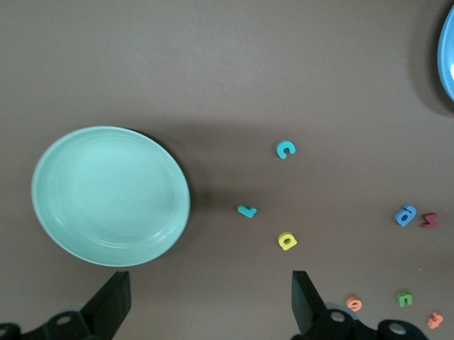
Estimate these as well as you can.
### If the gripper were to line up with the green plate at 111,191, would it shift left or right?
left

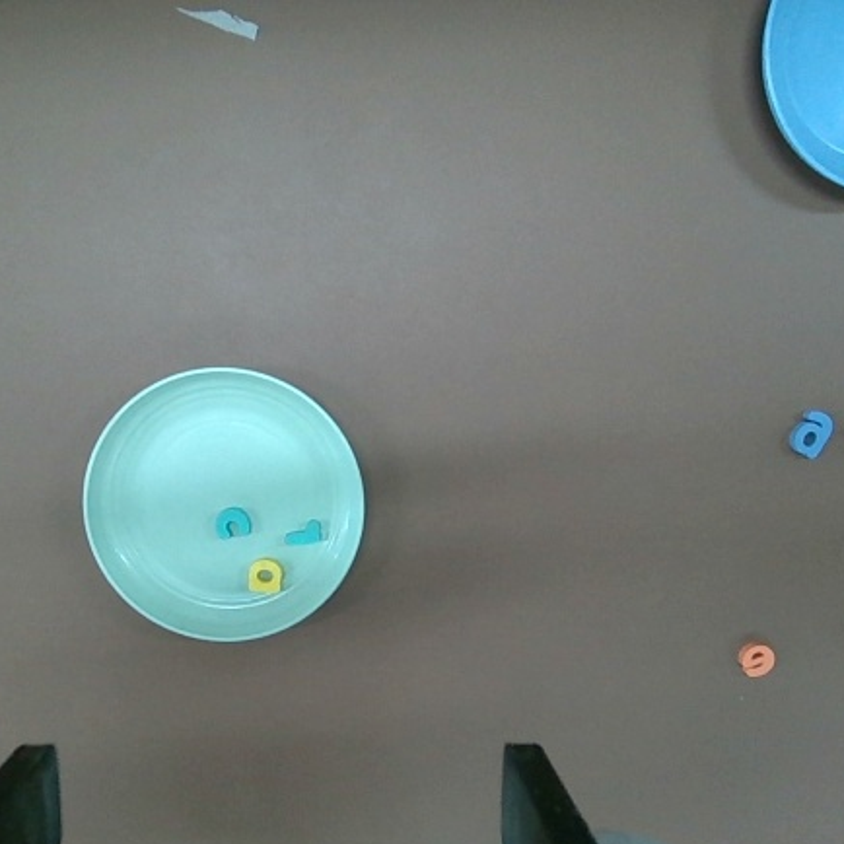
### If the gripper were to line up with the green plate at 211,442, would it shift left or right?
left

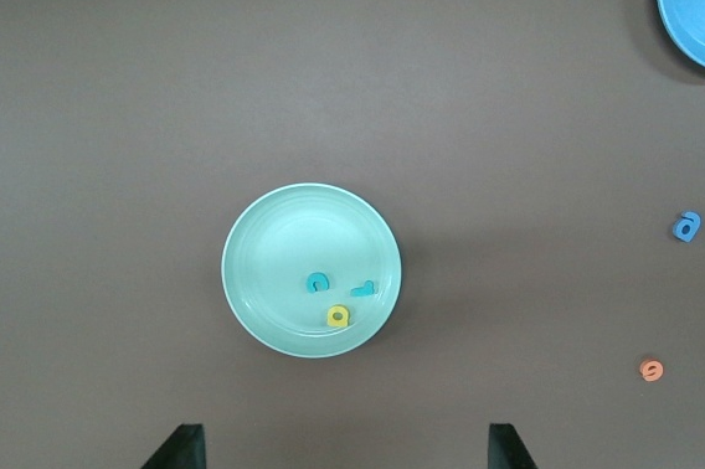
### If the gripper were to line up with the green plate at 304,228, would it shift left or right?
left

